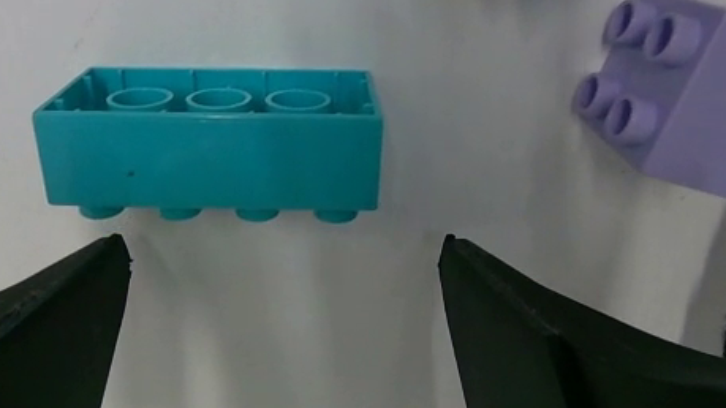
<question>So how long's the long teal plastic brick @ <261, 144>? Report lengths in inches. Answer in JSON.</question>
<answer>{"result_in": 2.4}</answer>
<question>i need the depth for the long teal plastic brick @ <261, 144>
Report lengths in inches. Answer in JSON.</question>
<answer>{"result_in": 4.3}</answer>
